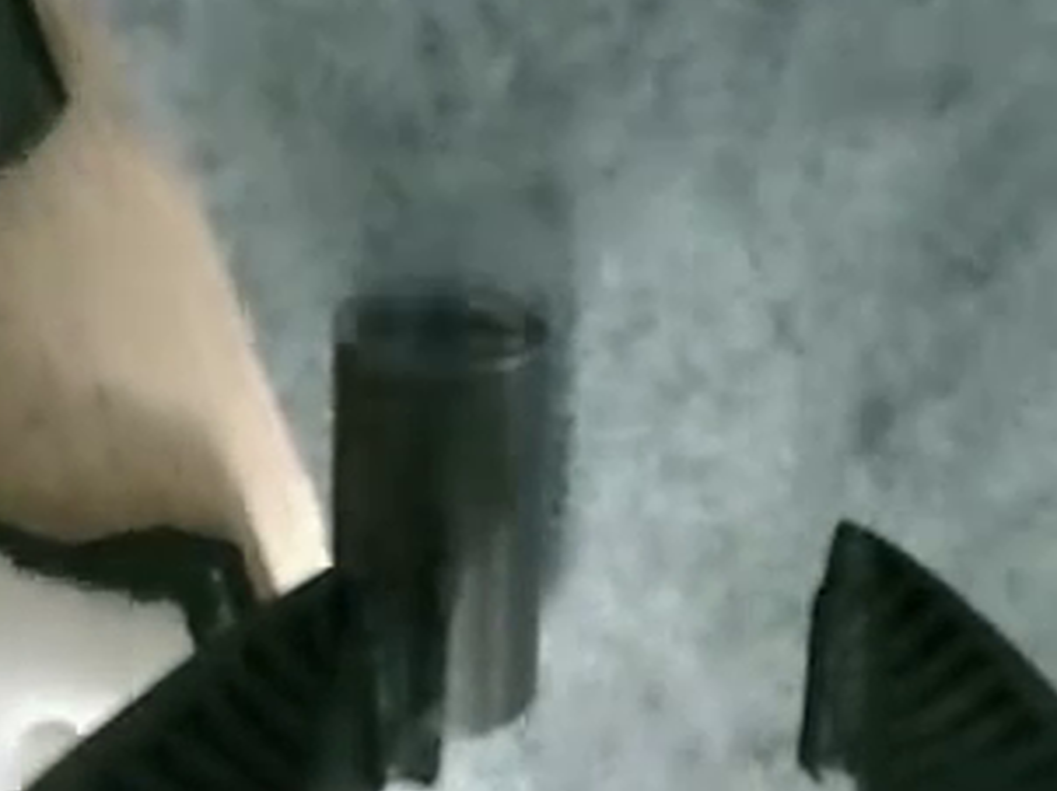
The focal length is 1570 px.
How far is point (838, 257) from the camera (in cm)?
13.2
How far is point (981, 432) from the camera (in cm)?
13.5
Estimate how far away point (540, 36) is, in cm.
12.9
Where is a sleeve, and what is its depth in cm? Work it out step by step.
Position in the image: (446, 491)
Edges: (448, 281), (448, 740)
Span in pixels = 740 − 281 = 459 px
True span ≈ 3.9 cm
Depth = focal length × true span / span in pixels = 1570 × 3.9 / 459 = 13.3 cm
